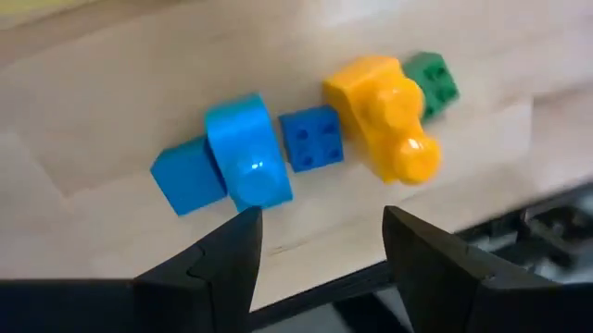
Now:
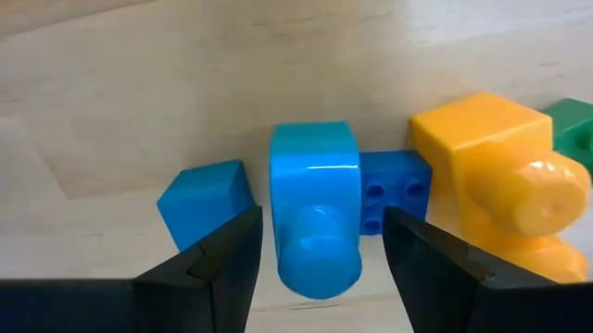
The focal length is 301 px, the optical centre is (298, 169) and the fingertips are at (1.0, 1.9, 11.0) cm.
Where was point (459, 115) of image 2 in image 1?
[351, 71]
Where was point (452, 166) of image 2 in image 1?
[349, 100]
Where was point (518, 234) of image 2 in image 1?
[391, 130]
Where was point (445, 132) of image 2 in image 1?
[341, 82]
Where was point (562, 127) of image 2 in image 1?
[417, 68]
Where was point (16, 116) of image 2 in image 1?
[10, 129]
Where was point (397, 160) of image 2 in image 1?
[316, 112]
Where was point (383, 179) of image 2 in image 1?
[306, 125]
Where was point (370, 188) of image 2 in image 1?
[298, 132]
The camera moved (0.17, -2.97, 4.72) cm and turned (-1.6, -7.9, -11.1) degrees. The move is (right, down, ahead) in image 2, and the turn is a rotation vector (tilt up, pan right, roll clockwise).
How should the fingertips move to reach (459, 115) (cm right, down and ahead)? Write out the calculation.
In image 1: (351, 71)
Lens distortion: small
Corrected for the turn = (351, 71) rotated by (1.6, 7.9, 11.1) degrees = (416, 74)
Parallax in x = 416 − 459 = -43 px
Pixels from centre = 416 − 298 = 118 px
Depth = (focal length × move right − pixels from centre × move ahead) ÷ parallax = (301 × 0.17 − 118 × 4.72) ÷ (-43) = (51.17 − 556.96) ÷ (-43) = -505.79 ÷ (-43) = 11.8 cm
Right of the camera = (x − centre x) × depth ÷ focal length = (459 − 298) × 11.8 ÷ 301 = 6.3 cm
Down from the camera = (y − centre y) × depth ÷ focal length = (115 − 169) × 11.8 ÷ 301 = -2.1 cm
From the fingertips = (right, down, depth) − fingertips = (6.3, -2.1, 11.8) − (1.0, 1.9, 11.0) = (5.3, -4.0, 0.8) cm
Would closing now pinch that exact spot? no
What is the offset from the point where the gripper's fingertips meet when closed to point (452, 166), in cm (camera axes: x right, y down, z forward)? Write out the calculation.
In image 1: (349, 100)
Lens distortion: small
Corrected for the turn = (349, 100) rotated by (1.6, 7.9, 11.1) degrees = (407, 104)
Parallax in y = 104 − 166 = -62 px
Pixels from centre = 104 − 169 = -65 px
Depth = (focal length × move down − pixels from centre × move ahead) ÷ parallax = (301 × (-2.97) − (-65) × 4.72) ÷ (-62) = (-893.97 − (-306.8)) ÷ (-62) = -587.17 ÷ (-62) = 9.5 cm
Right of the camera = (x − centre x) × depth ÷ focal length = (452 − 298) × 9.5 ÷ 301 = 4.9 cm
Down from the camera = (y − centre y) × depth ÷ focal length = (166 − 169) × 9.5 ÷ 301 = -0.1 cm
From the fingertips = (right, down, depth) − fingertips = (4.9, -0.1, 9.5) − (1.0, 1.9, 11.0) = (3.9, -2.0, -1.5) cm
Would closing now pinch that exact spot? no
